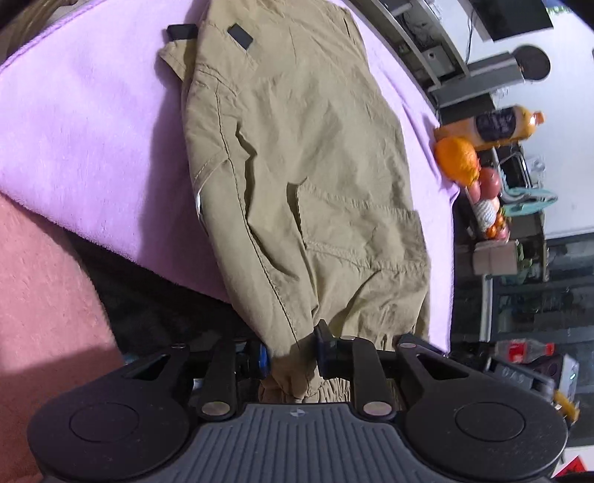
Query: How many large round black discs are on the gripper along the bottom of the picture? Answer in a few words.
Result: Two discs
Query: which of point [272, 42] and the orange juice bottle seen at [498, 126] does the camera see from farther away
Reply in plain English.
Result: The orange juice bottle seen at [498, 126] is the farther one.
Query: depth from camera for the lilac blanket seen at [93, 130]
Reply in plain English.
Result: The camera is 11.4 cm from the lilac blanket seen at [93, 130].
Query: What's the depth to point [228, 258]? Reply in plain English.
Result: Looks like 12.4 cm.
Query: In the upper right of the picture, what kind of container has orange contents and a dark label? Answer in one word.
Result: Bottle
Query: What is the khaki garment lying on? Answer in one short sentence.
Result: The khaki garment is lying on a light purple cloth.
